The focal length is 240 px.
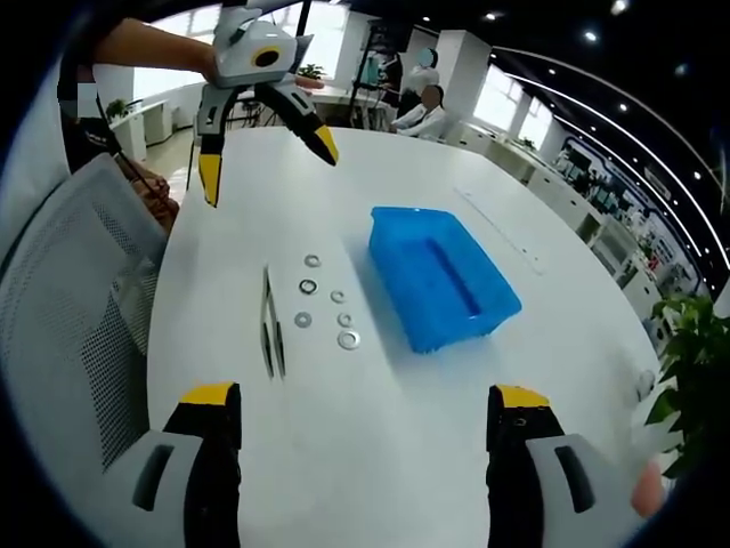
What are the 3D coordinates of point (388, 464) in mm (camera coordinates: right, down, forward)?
(16, 137, 140)

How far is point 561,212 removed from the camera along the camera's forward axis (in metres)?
1.742

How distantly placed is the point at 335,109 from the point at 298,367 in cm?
247.8

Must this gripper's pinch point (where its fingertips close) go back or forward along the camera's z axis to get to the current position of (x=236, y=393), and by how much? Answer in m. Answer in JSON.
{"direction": "back", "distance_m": 0.030}

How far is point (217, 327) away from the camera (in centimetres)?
18.3

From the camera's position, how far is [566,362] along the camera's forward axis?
238mm

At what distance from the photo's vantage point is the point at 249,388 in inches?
6.18

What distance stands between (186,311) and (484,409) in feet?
0.976

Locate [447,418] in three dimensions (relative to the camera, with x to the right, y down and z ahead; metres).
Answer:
(0.069, 0.119, 0.174)

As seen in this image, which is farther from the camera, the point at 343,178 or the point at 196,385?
the point at 343,178

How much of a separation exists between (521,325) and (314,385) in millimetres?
265

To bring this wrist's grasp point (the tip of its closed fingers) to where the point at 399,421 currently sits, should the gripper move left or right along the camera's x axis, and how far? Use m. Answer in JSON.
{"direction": "right", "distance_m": 0.022}

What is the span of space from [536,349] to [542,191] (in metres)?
2.546

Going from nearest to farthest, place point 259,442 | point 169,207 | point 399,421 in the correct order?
point 259,442
point 399,421
point 169,207

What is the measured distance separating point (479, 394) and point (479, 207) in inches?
17.06

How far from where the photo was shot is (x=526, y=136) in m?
4.087

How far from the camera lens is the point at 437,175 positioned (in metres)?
0.568

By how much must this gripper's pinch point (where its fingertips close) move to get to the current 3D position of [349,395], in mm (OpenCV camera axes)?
(-18, 29, 49)

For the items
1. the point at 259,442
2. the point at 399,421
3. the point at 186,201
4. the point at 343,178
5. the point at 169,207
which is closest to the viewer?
the point at 259,442

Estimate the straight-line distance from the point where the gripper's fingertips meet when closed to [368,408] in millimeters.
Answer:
59

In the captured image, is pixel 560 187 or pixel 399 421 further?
pixel 560 187

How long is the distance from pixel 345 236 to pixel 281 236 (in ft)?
0.268

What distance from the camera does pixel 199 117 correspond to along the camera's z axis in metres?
0.145

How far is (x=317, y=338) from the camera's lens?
203 millimetres

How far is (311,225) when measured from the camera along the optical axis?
0.308 metres

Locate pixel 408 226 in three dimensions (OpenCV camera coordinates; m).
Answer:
(0.054, -0.068, 0.300)

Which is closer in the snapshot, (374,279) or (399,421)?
(399,421)
